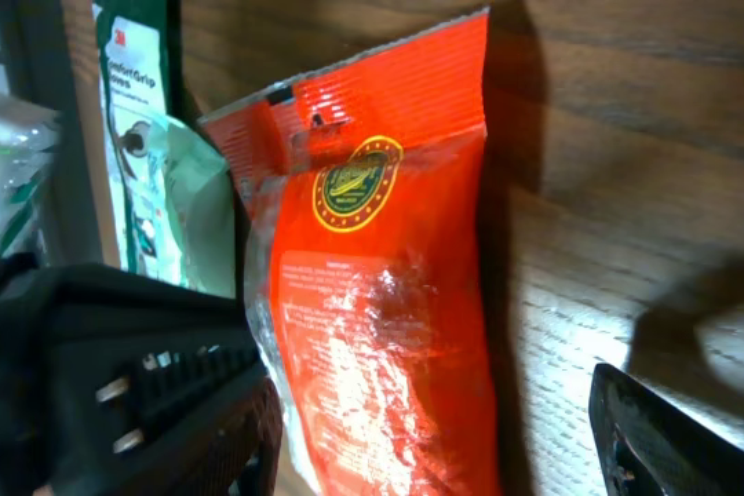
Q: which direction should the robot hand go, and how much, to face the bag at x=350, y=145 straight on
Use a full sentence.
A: For a straight-on approach to the bag at x=350, y=145, shift the end effector 2.3cm left and 4.2cm up.
